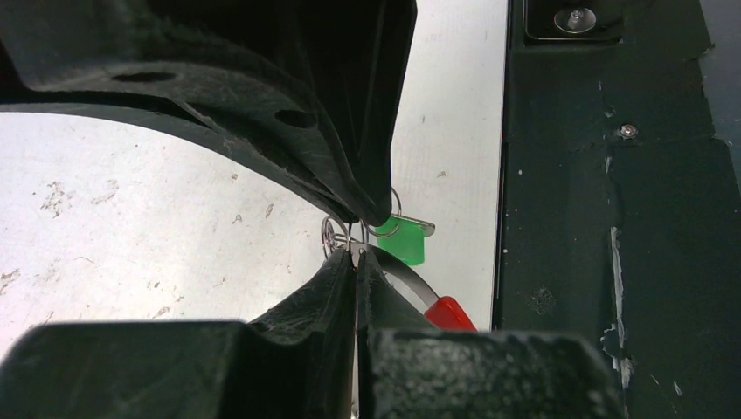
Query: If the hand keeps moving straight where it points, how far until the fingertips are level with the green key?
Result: Around 1.2 cm.
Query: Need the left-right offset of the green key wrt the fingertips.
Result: Right: 2.0 cm.
